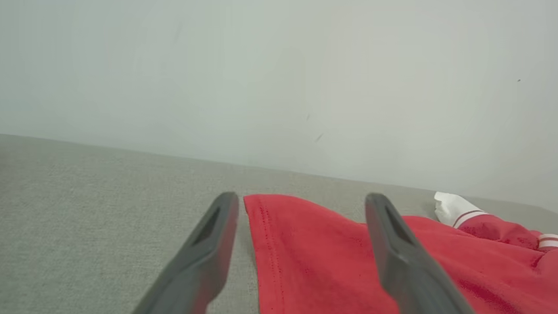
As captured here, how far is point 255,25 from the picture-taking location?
52.6 centimetres

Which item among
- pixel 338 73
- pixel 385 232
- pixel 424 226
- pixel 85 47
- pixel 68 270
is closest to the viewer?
pixel 385 232

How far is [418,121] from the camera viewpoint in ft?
2.11

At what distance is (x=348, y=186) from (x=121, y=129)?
39.1 centimetres

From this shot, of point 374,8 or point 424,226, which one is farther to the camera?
point 374,8

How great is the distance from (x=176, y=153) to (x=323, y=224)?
1.334 ft

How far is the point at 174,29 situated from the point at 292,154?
290mm

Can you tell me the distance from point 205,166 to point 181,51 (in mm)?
225

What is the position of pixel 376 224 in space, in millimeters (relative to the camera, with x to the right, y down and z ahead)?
(29, 20, 91)

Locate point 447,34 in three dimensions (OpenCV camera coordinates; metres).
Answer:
(0.305, -0.221, 0.584)

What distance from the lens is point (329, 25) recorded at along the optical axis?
544mm

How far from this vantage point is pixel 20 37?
478 millimetres

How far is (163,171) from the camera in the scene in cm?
36.1

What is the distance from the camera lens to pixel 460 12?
0.57 metres

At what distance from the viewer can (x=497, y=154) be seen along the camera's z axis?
0.71 metres

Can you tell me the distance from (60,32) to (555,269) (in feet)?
2.23

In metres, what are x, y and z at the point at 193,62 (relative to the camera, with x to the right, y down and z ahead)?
(-0.136, -0.151, 0.532)

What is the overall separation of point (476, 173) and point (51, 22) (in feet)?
2.83

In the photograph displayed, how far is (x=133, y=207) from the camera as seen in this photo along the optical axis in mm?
286

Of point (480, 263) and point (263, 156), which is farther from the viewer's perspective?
point (263, 156)

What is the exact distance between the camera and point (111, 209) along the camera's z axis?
276 mm

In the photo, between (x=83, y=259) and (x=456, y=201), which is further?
(x=456, y=201)

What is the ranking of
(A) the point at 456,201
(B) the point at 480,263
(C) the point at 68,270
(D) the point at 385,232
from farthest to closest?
(A) the point at 456,201, (B) the point at 480,263, (C) the point at 68,270, (D) the point at 385,232
